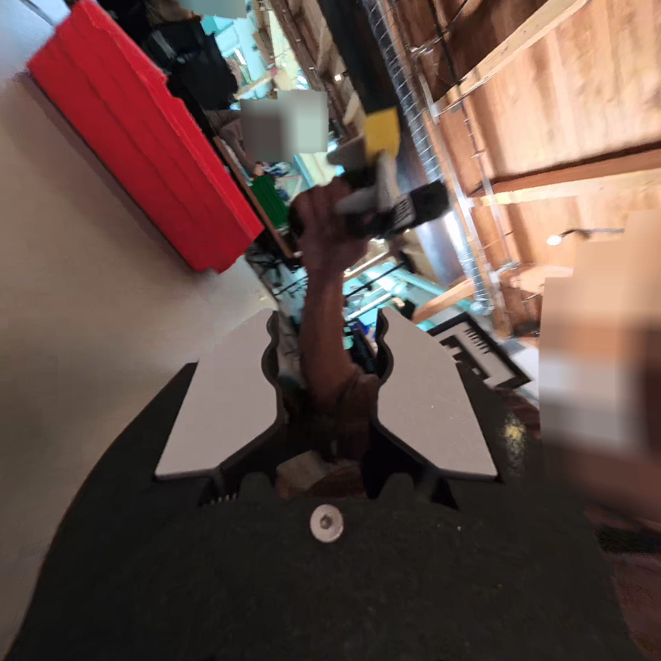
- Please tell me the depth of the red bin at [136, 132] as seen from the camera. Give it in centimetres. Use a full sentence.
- In camera coordinates, the red bin at [136, 132] has a depth of 32.8cm.
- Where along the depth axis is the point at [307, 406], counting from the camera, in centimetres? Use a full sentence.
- In this image, the depth of the point at [307, 406] is roughly 52.4cm.
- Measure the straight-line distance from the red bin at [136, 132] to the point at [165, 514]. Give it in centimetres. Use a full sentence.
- A string stretched from the red bin at [136, 132] to the point at [165, 514] would measure 43.2cm.
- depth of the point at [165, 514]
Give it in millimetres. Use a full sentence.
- Along the camera's viewing axis, the point at [165, 514] is 54mm out.
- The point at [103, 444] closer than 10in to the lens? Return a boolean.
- True
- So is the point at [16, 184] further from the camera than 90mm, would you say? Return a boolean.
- True
